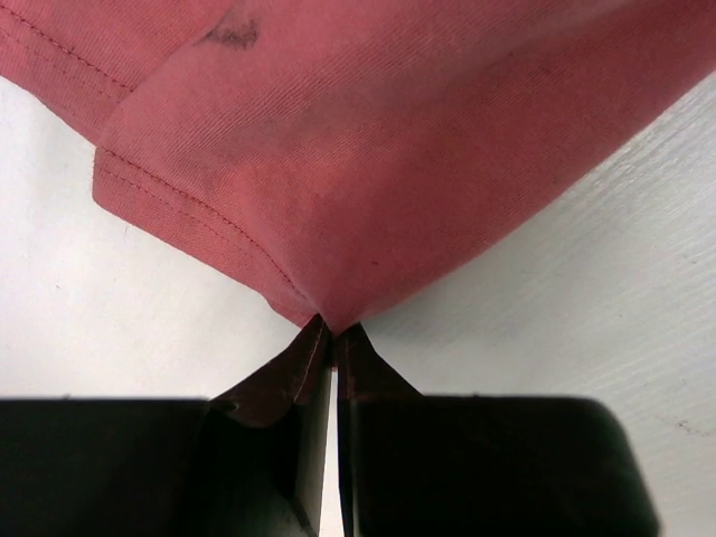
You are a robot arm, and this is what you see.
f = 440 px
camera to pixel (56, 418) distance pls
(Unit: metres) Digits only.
0.033

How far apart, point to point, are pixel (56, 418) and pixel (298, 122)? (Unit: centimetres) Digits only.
8.3

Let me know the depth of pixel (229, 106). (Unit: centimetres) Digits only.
9.7

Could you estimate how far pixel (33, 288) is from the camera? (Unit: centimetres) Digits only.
18.9

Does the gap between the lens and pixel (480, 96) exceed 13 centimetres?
no

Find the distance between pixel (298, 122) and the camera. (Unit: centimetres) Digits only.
10.1

